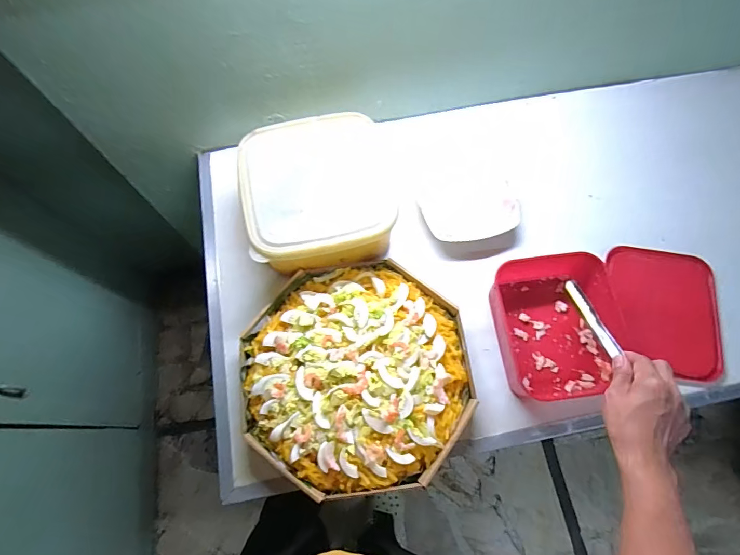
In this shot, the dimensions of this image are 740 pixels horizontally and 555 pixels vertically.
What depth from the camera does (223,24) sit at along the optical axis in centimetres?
53.7

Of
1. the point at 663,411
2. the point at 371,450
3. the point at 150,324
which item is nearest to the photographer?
the point at 663,411

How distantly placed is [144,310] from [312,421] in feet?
3.21

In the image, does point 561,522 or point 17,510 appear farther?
point 561,522

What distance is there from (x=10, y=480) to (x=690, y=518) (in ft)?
5.67

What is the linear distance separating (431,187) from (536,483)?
97.6 centimetres

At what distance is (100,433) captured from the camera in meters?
1.03

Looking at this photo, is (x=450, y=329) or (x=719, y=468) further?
(x=719, y=468)

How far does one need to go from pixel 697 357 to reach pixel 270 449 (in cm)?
61.1

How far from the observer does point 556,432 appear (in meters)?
0.56

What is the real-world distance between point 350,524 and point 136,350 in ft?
2.55

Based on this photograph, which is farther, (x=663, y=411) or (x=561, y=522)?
(x=561, y=522)

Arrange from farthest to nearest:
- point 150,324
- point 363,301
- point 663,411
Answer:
1. point 150,324
2. point 363,301
3. point 663,411

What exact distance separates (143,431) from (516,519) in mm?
1134

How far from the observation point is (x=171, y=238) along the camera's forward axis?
1.38 m

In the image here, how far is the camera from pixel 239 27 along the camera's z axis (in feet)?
1.78

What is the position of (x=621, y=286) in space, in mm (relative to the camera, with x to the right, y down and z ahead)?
(385, 15, 613)

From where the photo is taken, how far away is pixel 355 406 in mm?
515

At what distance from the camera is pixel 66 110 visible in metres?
0.58

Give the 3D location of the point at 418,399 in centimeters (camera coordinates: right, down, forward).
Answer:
(6.4, 15.9, 52.1)

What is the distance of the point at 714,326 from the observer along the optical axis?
593mm

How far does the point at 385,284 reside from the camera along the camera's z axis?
58.4 centimetres

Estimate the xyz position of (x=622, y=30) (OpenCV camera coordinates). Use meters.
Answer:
(0.518, -0.503, 0.842)
